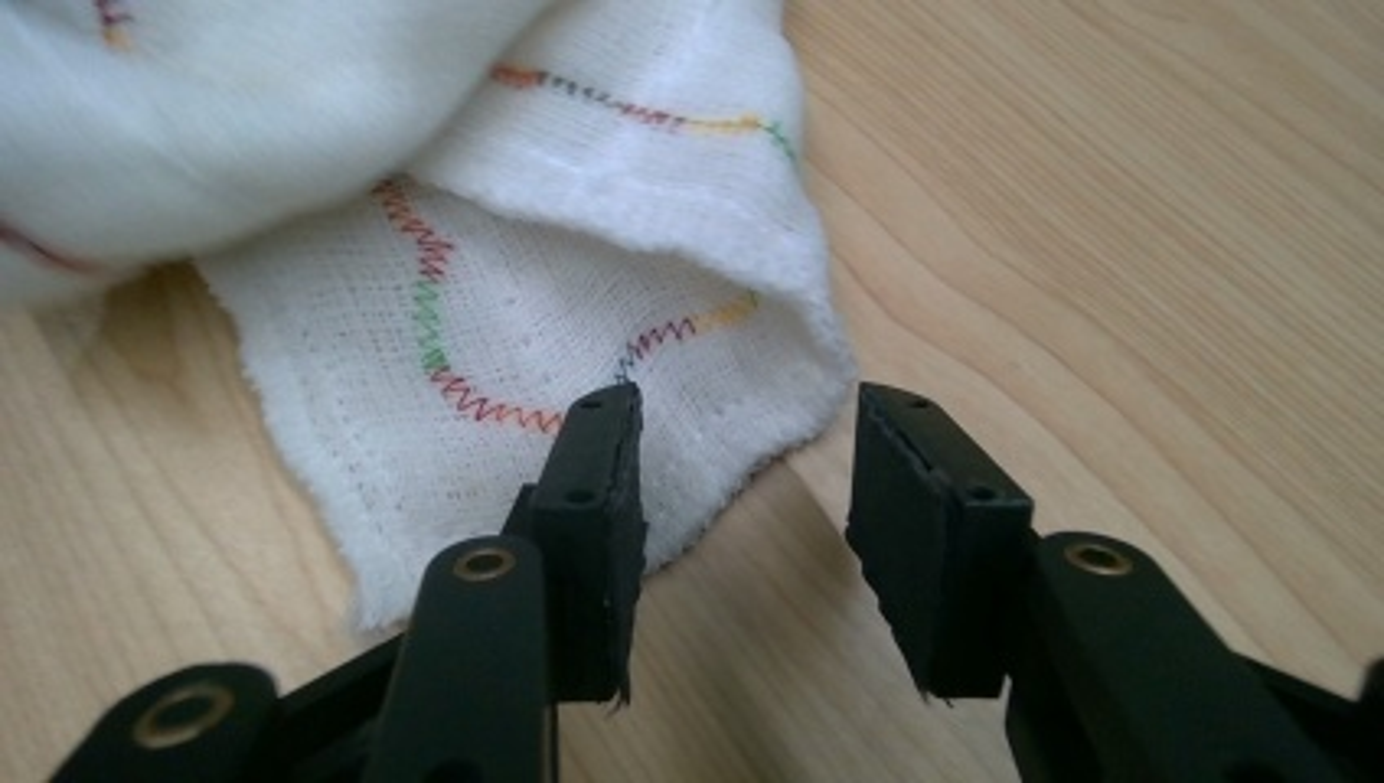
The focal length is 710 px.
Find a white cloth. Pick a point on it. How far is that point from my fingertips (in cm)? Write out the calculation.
Where the fingertips would meet: at (746, 432), depth ≈ 11.2 cm
White cloth: at (589, 249), depth ≈ 10.6 cm
Ahead = object depth - fingertip depth = 10.6 - 11.2 = -0.6 cm
Right of the fingertips ≈ -2.4 cm
Down from the fingertips ≈ -2.8 cm
Distance = √(ahead² + right² + down²) = √((-0.6)² + (-2.4)² + (-2.8)²) = 3.7 cm
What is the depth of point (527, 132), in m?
0.130
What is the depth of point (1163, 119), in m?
0.164
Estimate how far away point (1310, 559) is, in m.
0.122
